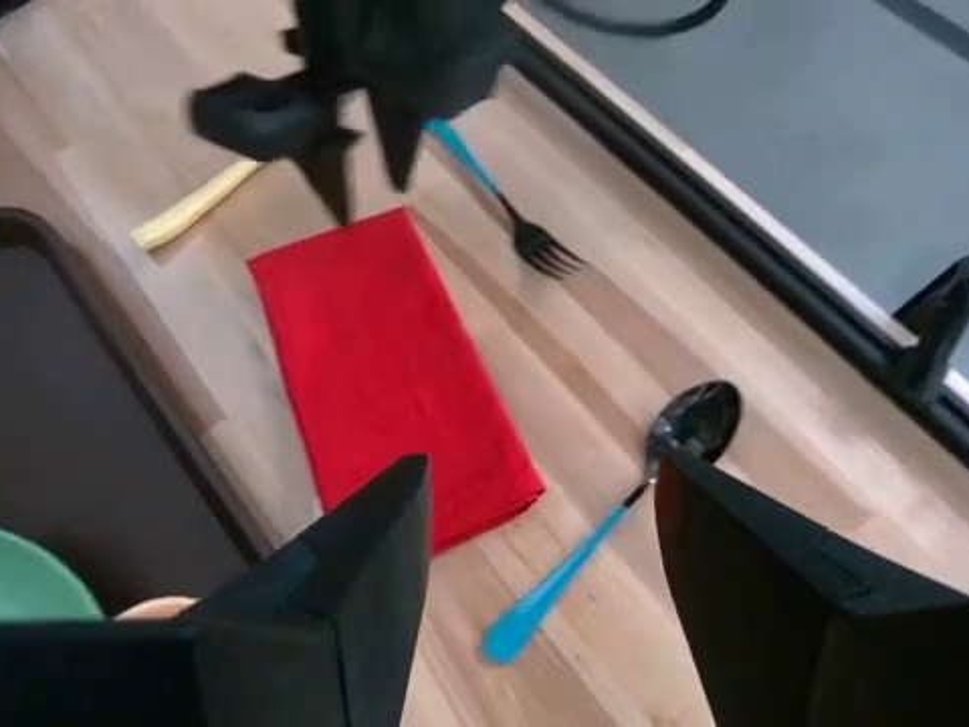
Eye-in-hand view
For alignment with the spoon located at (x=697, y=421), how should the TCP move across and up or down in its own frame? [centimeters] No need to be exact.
The gripper should go 11 cm to the right and 10 cm down.
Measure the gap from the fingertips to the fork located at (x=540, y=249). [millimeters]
Around 346 mm to the fork located at (x=540, y=249).
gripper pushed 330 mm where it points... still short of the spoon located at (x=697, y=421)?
No
